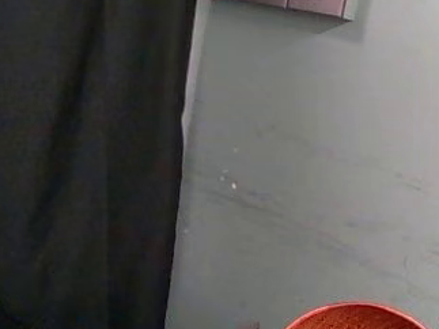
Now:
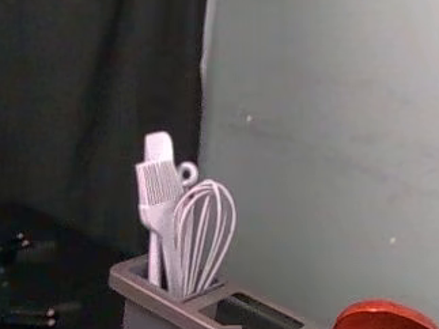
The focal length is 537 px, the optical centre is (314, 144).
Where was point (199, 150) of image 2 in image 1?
[177, 217]
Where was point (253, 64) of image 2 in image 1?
[240, 125]
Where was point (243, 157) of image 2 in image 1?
[227, 229]
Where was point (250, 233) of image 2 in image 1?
[232, 315]
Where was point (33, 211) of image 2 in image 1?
out of view
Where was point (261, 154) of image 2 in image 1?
[246, 228]
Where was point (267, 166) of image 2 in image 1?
[252, 243]
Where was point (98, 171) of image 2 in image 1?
[58, 243]
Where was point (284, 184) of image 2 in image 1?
[271, 266]
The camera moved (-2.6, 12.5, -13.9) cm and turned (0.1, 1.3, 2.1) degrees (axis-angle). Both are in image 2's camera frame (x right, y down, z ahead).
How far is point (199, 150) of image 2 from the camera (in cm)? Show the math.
Match in image 1: (177, 217)
Lens distortion: small
Without the rotation = (177, 217) rotated by (-0.1, -1.3, -2.1) degrees = (167, 224)
Disparity in y = 224 - 150 = 74 px
Pixels from centre = 224 - 144 = 80 px
Depth = (focal length · move down - pixels from centre · move ahead) / disparity = (537 · 12.5 - 80 · (-13.9)) / 74 = (6712.5 - (-1112)) / 74 = 7824.5 / 74 = 105.7 cm
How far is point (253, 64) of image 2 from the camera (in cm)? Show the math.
Match in image 1: (240, 125)
Lens distortion: small
Without the rotation = (240, 125) rotated by (-0.1, -1.3, -2.1) degrees = (227, 129)
Disparity in y = 129 - 64 = 65 px
Pixels from centre = 129 - 144 = -15 px
Depth = (focal length · move down - pixels from centre · move ahead) / disparity = (537 · 12.5 - (-15) · (-13.9)) / 65 = (6712.5 - 208.5) / 65 = 6504 / 65 = 100.1 cm
